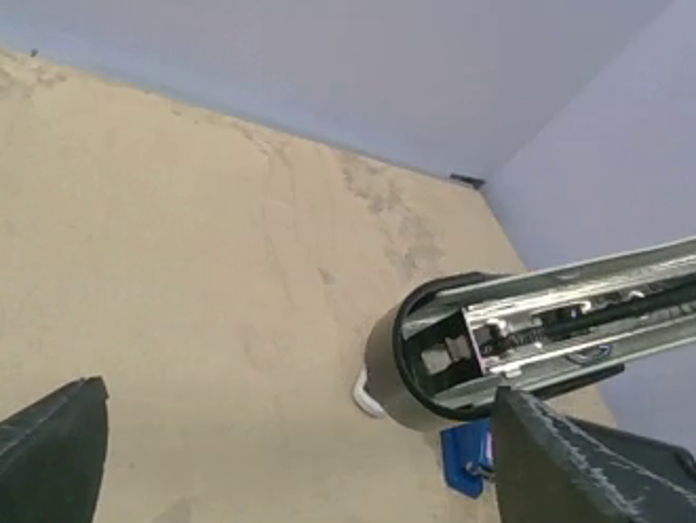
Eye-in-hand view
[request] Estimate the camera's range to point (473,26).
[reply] 819mm
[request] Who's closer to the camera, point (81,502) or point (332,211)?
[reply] point (81,502)
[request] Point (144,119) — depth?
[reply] 658mm
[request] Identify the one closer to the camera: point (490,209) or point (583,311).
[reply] point (583,311)
